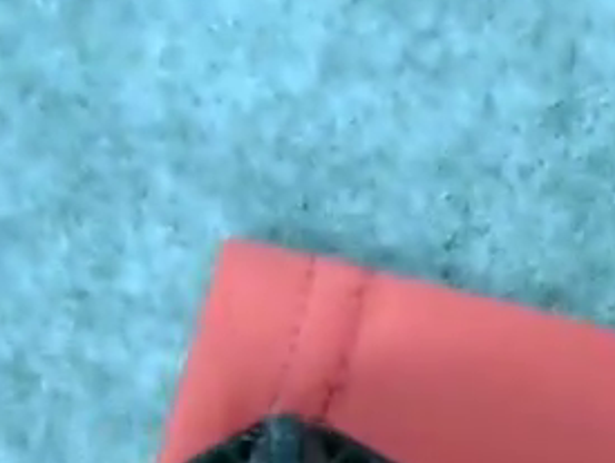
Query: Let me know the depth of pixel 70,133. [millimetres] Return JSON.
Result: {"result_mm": 125}
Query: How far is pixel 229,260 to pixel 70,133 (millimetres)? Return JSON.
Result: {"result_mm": 25}
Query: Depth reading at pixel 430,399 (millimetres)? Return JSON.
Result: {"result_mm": 130}
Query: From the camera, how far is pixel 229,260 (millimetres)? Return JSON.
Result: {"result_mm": 129}
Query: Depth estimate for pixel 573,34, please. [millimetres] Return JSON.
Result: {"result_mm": 127}
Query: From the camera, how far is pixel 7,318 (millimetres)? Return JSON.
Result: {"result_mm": 128}
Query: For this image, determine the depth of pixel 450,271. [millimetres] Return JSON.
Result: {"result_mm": 131}
